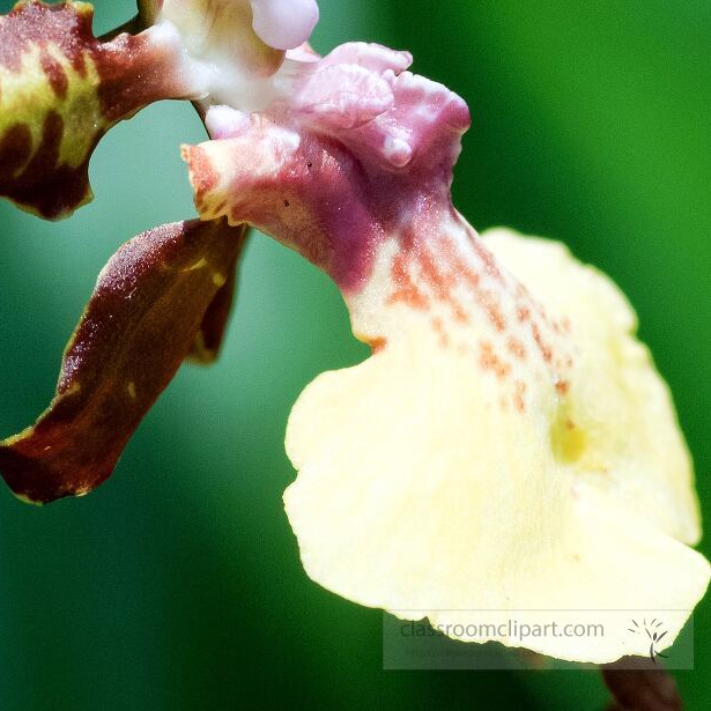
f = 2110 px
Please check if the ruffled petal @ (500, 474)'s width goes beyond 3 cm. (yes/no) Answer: No.
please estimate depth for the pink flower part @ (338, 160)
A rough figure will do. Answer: 7 cm.
